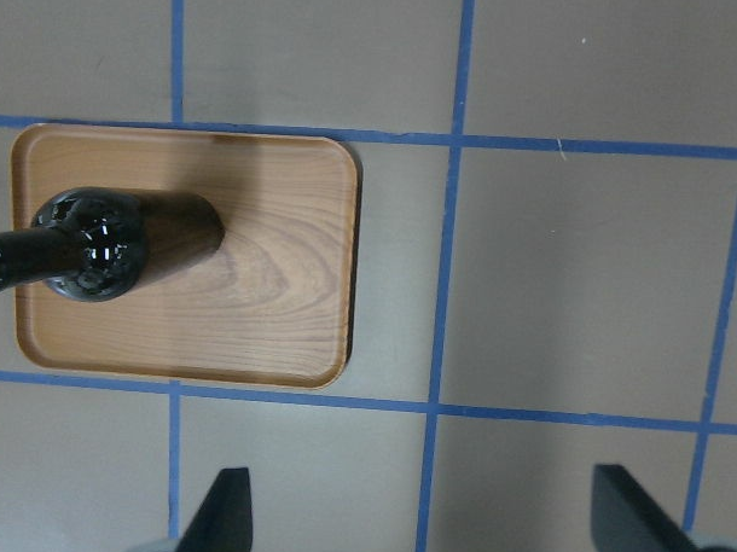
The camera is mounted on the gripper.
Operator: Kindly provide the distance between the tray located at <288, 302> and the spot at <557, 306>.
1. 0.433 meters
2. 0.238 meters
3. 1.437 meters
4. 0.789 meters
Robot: 2
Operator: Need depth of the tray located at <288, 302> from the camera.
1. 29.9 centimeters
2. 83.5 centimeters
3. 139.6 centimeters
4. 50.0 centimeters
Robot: 4
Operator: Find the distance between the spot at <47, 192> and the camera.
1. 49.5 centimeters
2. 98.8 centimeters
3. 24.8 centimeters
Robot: 1
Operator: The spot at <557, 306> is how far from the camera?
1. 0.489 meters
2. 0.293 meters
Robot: 1
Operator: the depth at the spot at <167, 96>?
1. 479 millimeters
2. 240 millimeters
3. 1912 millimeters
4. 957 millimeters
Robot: 1
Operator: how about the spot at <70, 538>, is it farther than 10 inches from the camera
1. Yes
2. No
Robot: 1
